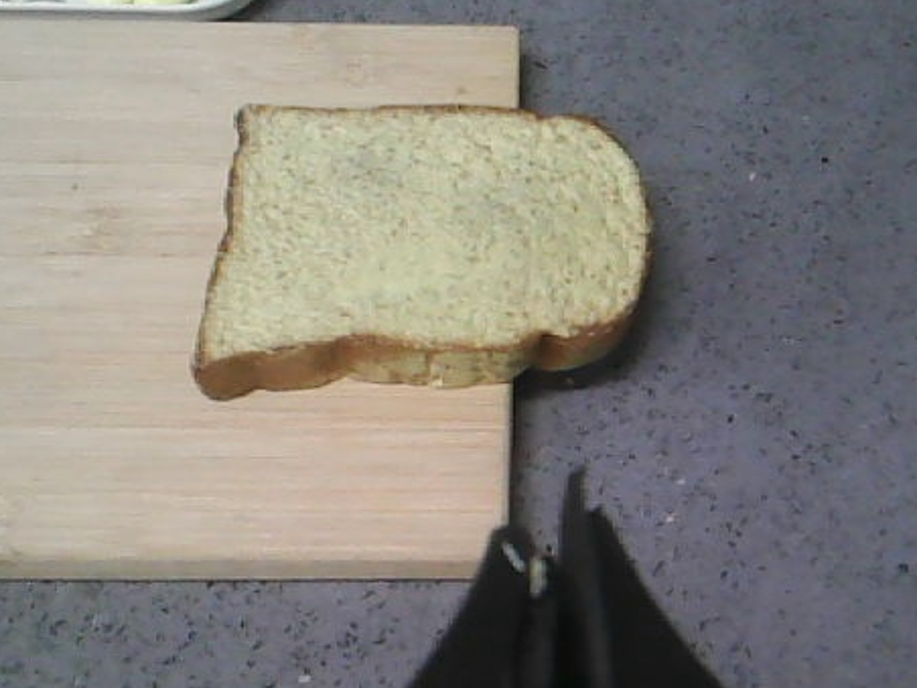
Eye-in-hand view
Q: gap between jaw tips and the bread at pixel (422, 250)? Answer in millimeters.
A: 215 mm
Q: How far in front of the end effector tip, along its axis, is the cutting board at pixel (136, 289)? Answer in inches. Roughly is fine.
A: 8 in
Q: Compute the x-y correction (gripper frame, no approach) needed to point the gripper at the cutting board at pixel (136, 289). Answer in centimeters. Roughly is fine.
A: left by 14 cm, down by 3 cm
